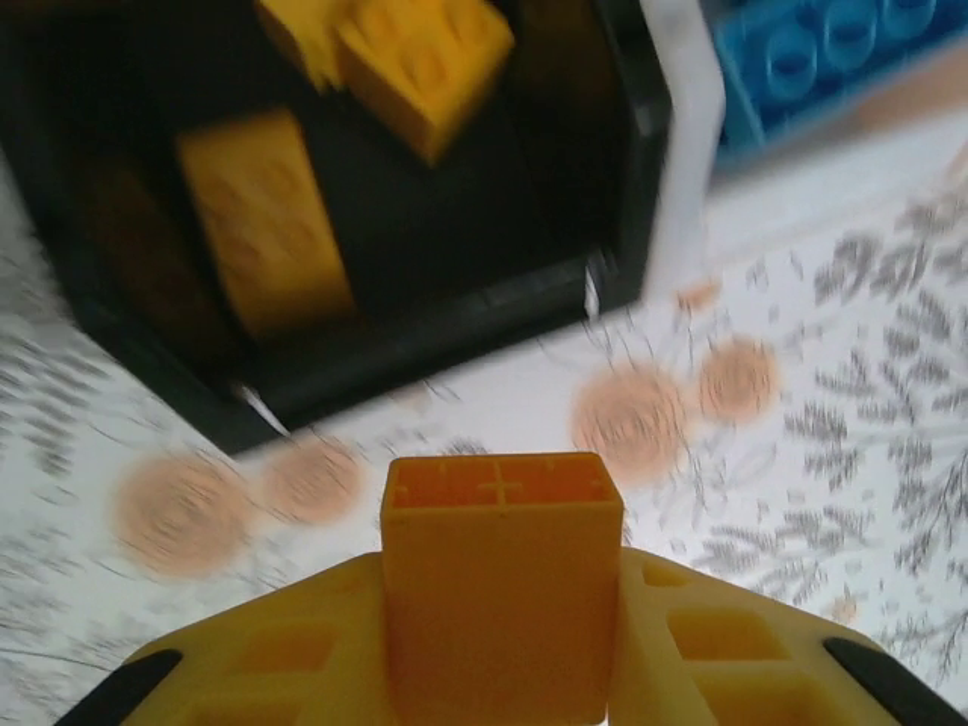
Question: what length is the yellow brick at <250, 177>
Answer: My estimate is 0.056 m.

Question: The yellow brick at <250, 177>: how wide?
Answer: 0.031 m or so.

